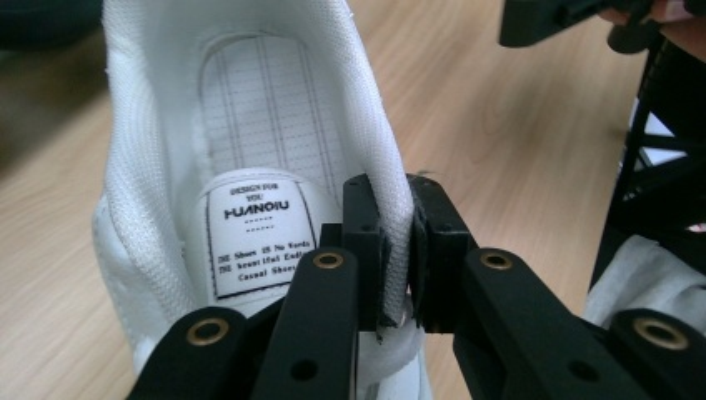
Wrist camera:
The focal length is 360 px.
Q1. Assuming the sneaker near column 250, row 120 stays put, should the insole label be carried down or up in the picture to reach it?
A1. up

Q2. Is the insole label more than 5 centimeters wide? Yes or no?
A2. no

